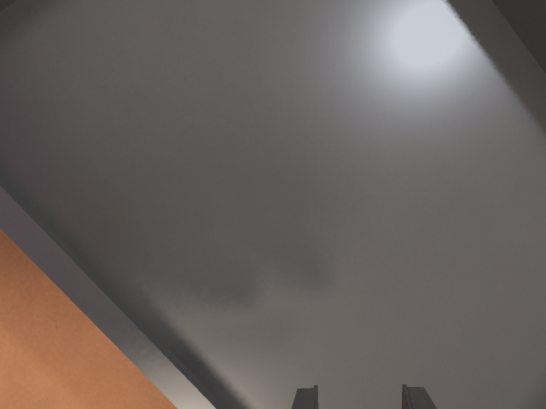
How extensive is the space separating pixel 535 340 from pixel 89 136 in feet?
0.497

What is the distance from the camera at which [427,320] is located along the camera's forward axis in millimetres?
191

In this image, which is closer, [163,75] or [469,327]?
[163,75]

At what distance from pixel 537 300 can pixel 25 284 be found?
0.155 meters

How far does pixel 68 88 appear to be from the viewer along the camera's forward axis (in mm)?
168

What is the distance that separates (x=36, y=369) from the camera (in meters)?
0.167

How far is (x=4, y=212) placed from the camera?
0.142 metres

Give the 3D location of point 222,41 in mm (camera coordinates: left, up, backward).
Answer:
(14, 46, -178)

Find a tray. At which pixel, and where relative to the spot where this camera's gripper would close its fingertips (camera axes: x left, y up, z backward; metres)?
(328, 193), offset (0.002, 0.046, -0.049)

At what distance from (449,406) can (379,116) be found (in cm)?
9.3

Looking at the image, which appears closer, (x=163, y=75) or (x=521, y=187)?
(x=163, y=75)

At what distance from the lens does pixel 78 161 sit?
0.551 feet

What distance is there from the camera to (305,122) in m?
0.183

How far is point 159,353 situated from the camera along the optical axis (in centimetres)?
14.9

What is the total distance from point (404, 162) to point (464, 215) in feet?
0.086

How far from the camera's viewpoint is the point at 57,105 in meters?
0.167

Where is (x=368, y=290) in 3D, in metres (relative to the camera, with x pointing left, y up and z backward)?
(-0.029, -0.026, -0.187)
